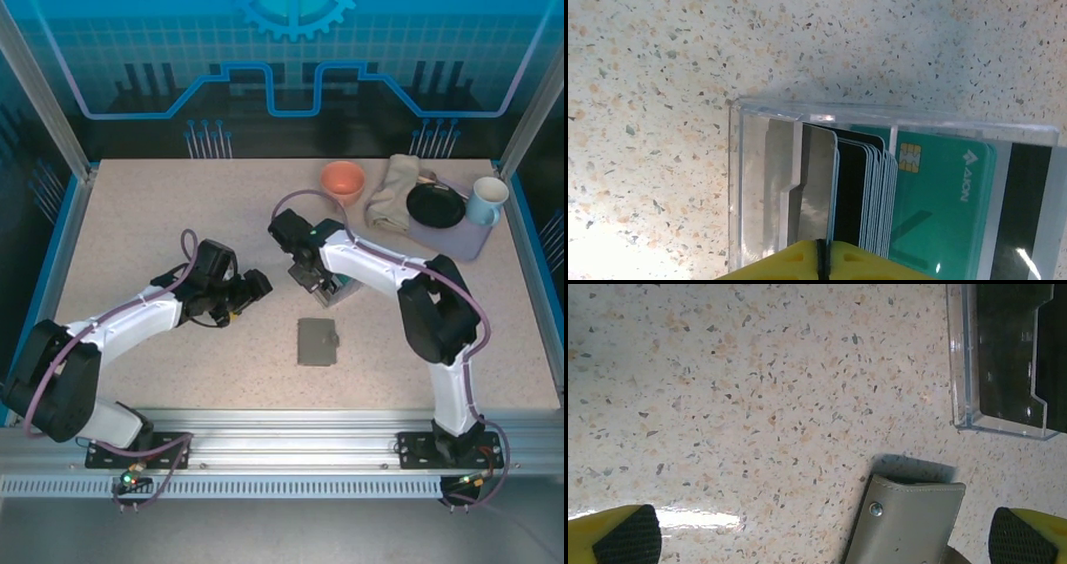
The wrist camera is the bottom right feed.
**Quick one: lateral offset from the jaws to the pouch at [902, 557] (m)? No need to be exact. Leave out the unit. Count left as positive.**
-0.04

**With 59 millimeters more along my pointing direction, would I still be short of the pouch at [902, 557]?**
Yes.

